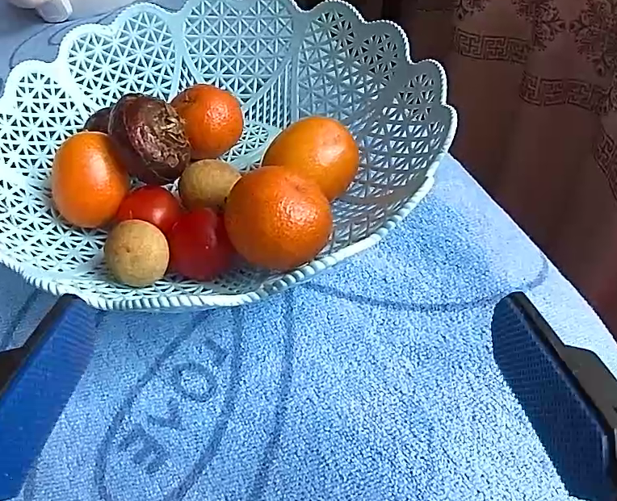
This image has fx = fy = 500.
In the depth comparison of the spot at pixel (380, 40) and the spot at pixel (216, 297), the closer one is the spot at pixel (216, 297).
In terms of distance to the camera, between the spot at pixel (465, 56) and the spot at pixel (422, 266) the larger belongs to the spot at pixel (465, 56).
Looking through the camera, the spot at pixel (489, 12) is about 77.0 cm away.
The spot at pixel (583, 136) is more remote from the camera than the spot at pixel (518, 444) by 57.0 cm.
